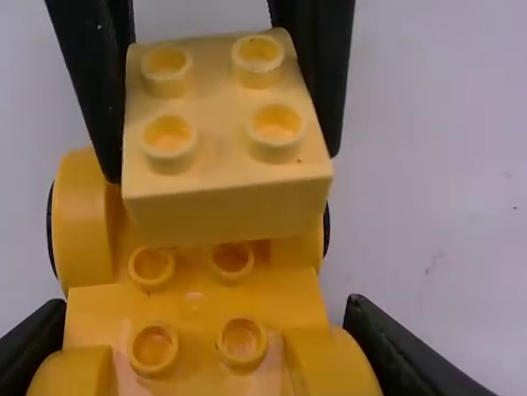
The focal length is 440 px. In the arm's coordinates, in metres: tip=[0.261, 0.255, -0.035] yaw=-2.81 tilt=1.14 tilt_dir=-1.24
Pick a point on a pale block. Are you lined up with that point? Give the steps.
Pale block: at (219, 136)
Where the gripper would land if lowered straight down: (206, 322)
Offset right in the picture ~ 0.003 m
Offset up in the picture ~ 0.015 m
Picture right, in the arm's axes = (cos(yaw), sin(yaw)) = (cos(-2.81), sin(-2.81)) = (-0.946, -0.326)
Picture up, in the arm's axes = (-sin(yaw), cos(yaw)) = (0.326, -0.946)
Move = offset right * picture right + offset up * picture up = 0.003 * (-0.946, -0.326) + 0.015 * (0.326, -0.946) = (0.002, -0.015) m
New position = tip + move = (0.261, 0.255) + (0.002, -0.015) = (0.263, 0.240) m
Length of the move = sqrt(0.002**2 + (-0.015)**2) = 0.015 m
Lined up (within 0.02 m)? 0.015 < 0.02, so yes
